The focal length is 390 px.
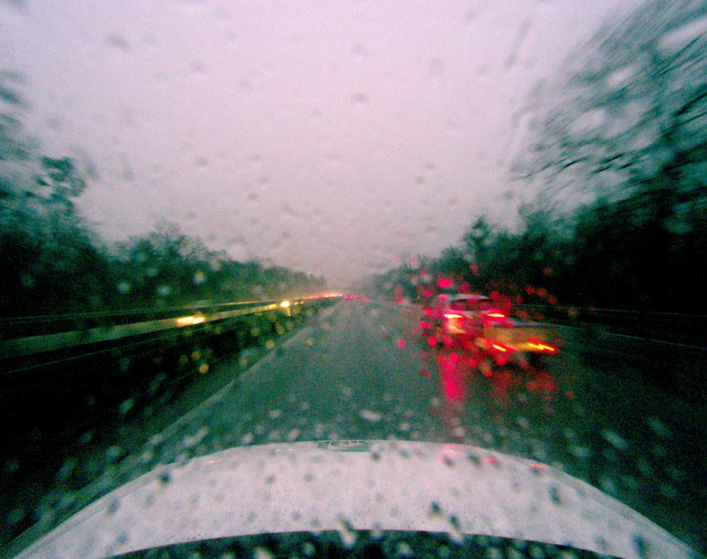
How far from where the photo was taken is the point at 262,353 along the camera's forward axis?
1018cm

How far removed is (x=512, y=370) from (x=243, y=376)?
5.00 meters

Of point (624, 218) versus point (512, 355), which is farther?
point (624, 218)

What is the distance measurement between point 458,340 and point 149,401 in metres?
7.21

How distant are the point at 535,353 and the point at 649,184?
30.0 metres

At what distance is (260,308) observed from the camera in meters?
18.5

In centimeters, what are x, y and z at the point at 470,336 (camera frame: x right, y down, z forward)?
(298, 146, 1011)

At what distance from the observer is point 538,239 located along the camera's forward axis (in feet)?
23.9

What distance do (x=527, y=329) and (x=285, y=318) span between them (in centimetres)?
1270

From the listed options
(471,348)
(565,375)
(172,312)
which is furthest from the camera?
(471,348)

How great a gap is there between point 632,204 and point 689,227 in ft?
13.4

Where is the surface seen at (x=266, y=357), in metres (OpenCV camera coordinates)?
(-2.18, 1.91, 9.57)

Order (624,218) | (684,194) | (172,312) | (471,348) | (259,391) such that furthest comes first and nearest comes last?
(624,218) → (684,194) → (471,348) → (172,312) → (259,391)

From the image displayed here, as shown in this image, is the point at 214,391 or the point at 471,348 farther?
the point at 471,348

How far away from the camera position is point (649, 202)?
85.5 feet

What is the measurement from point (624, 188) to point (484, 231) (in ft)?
174

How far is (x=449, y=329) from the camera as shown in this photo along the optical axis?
418 inches

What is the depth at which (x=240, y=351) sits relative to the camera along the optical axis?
1066 cm

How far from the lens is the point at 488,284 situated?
10.2m

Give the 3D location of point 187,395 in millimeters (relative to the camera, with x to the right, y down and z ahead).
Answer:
(-2568, 1773, 5935)

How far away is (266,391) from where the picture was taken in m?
6.24

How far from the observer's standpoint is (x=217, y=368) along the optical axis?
8444 millimetres

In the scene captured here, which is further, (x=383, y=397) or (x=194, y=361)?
(x=194, y=361)
